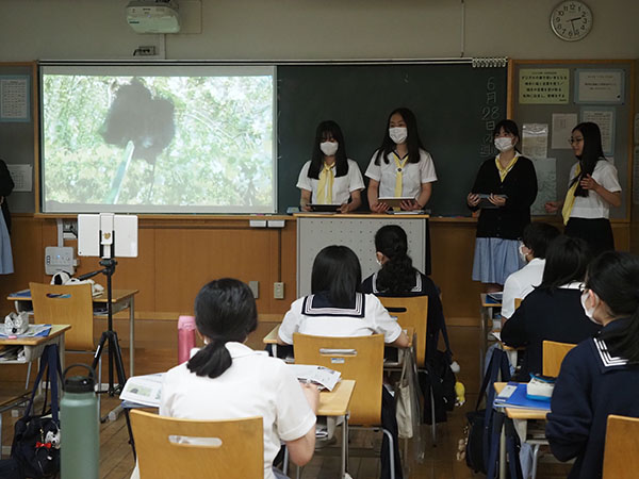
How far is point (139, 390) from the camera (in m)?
2.377
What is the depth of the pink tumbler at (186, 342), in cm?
235.0
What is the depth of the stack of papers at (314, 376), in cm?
262.7
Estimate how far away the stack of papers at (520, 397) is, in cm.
249.4
